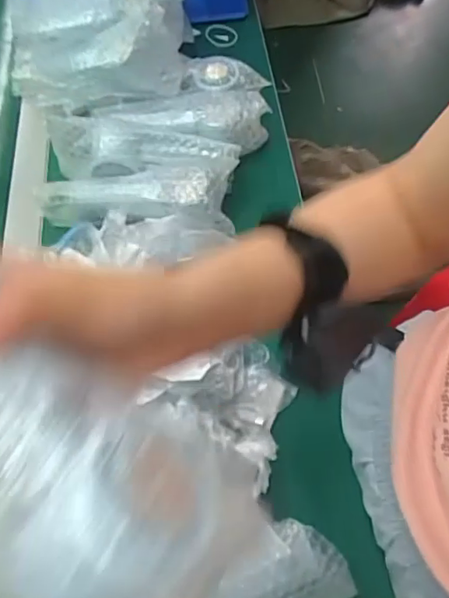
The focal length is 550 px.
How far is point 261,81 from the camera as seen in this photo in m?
0.64

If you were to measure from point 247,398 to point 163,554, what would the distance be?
33.2 cm

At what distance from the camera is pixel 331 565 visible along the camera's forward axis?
418mm

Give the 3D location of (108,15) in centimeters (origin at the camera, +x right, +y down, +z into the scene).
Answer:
(-13.3, -32.5, 59.6)

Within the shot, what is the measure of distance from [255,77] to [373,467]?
452mm

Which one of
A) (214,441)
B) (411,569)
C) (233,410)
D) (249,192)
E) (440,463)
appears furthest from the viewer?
(249,192)

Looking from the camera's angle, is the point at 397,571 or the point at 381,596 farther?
the point at 381,596

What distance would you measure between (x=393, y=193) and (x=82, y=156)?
1.168ft

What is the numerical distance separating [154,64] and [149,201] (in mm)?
168

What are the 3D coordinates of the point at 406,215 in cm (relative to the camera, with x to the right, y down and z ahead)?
(11.6, -5.3, 34.2)

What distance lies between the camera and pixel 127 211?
57.0 cm

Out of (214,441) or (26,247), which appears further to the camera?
(26,247)

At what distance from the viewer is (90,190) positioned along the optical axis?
567 millimetres

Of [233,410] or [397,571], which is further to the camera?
[233,410]

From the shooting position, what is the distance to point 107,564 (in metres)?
0.17

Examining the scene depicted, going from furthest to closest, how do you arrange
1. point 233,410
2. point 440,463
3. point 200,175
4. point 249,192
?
point 249,192
point 200,175
point 233,410
point 440,463

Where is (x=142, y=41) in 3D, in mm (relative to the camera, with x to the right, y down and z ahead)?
(-89, -276, 562)

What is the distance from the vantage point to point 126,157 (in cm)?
57.0

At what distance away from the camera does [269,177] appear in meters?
0.74

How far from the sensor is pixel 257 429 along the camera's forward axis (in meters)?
0.50

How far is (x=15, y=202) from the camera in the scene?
0.55 metres

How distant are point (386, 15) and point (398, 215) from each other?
6.835 feet

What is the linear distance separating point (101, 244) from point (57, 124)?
13.2 centimetres
